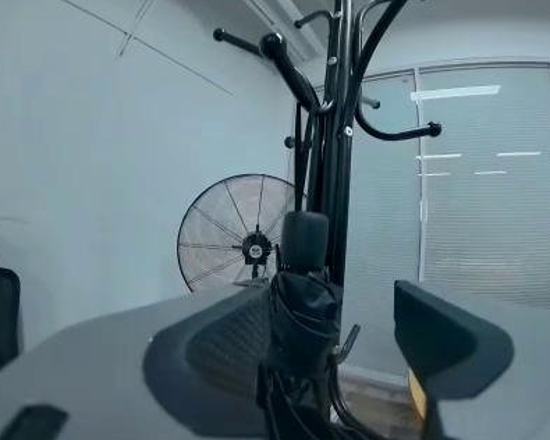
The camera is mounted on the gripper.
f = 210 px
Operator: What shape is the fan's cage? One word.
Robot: Round
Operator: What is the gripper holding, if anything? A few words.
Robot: Nothing is being held
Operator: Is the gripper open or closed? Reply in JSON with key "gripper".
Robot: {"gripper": "open"}
Operator: What distance is the point at (230,28) from the camera at? [m] Number only.
Robot: 1.429
Operator: Distance of the coat stand at (337,96) from camera < 0.12 meters? Write 1 for yes and 0 for no.
Robot: 0
